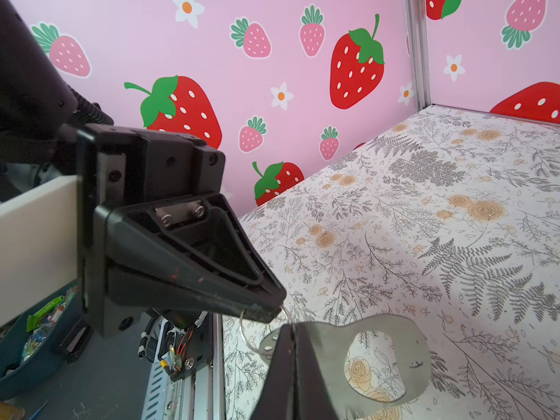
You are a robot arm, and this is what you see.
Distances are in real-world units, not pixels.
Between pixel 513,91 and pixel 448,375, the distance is 57.5 cm.
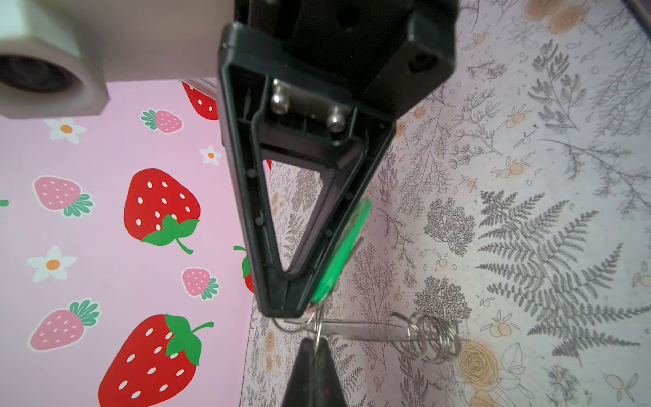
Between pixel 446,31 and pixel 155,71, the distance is 10.5 cm.
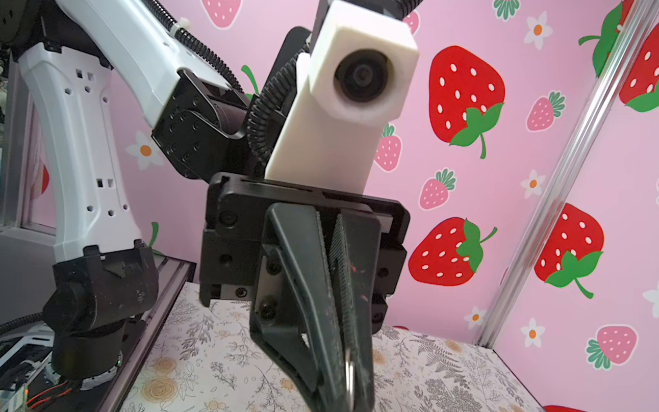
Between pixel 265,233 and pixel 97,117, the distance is 31.8 cm.
